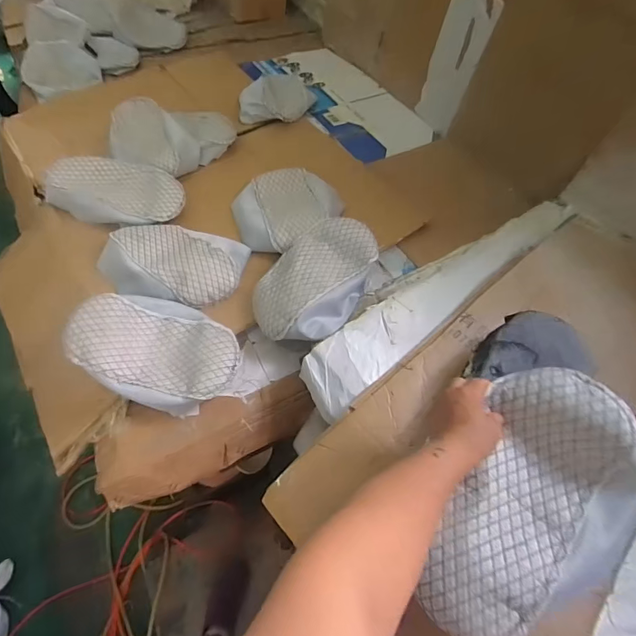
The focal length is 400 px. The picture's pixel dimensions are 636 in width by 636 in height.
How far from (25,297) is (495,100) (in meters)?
1.261

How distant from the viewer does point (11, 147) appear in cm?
103.5

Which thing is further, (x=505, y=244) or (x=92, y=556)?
(x=92, y=556)

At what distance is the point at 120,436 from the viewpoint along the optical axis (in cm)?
71.7

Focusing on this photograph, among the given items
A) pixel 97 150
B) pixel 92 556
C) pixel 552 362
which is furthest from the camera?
pixel 92 556

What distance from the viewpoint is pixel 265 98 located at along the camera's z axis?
121.5 cm

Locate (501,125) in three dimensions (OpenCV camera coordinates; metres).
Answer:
(0.473, -0.505, 1.066)

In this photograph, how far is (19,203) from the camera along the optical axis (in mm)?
1071

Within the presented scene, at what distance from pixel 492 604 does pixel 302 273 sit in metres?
0.548

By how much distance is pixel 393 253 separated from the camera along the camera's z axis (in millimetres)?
965

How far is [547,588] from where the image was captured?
0.447 m

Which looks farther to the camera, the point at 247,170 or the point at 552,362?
the point at 247,170

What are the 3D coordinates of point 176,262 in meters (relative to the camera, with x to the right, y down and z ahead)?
(-0.298, -0.117, 0.817)

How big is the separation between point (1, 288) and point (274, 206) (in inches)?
26.44

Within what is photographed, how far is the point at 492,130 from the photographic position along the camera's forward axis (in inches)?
43.02

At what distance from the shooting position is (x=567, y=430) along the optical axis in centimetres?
50.2

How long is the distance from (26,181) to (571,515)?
1.318 meters

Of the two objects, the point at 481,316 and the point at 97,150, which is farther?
the point at 97,150

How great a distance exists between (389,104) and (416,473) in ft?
3.961

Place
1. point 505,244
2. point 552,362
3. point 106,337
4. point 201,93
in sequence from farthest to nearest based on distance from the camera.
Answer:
point 201,93 → point 505,244 → point 106,337 → point 552,362

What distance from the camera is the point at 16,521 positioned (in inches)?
51.88

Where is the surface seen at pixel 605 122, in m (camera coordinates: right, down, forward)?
(0.562, -0.389, 0.821)

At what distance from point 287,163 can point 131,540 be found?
123.3cm
